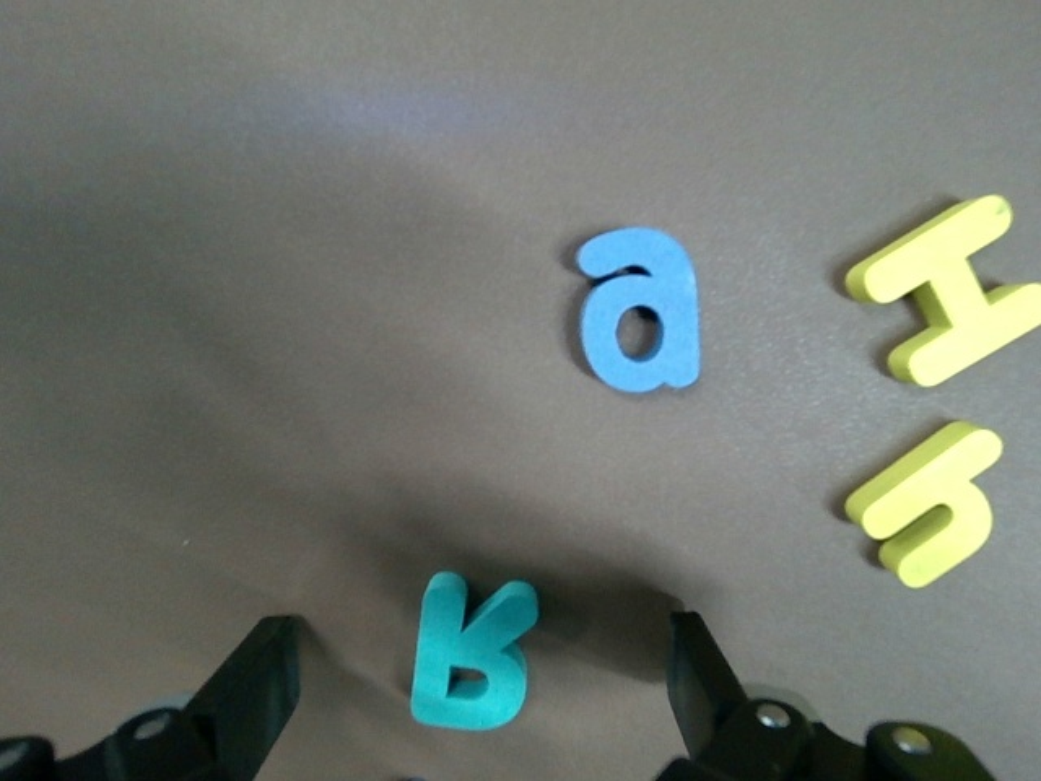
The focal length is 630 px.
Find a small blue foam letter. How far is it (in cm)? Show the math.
Position in the image: (485, 700)
Opposite edges: (465, 728), (480, 605)
Apparent size = sqrt((480 - 465)^2 + (728 - 605)^2) = 124 px
Actual size ≈ 2.9 cm
Depth = focal length * actual size / apparent size = 630 * 2.9 / 124 = 14.7 cm
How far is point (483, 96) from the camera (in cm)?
12.8
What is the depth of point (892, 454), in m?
0.141
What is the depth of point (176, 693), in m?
0.149
